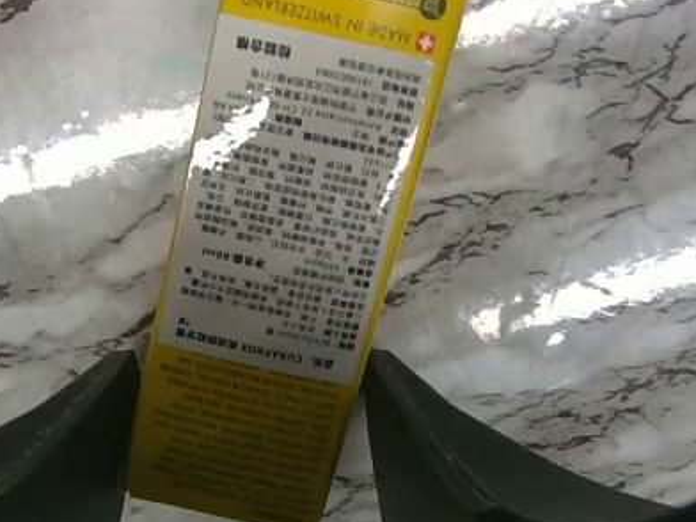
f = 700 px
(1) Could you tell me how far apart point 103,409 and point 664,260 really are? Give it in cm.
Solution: ~11.6 cm
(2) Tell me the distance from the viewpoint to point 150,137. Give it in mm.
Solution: ~142 mm
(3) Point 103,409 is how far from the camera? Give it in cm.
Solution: ~11.6 cm
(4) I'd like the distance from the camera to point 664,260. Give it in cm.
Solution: ~15.1 cm
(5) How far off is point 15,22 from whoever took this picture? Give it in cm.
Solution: ~13.6 cm
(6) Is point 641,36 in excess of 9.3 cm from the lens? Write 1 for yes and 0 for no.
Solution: 1
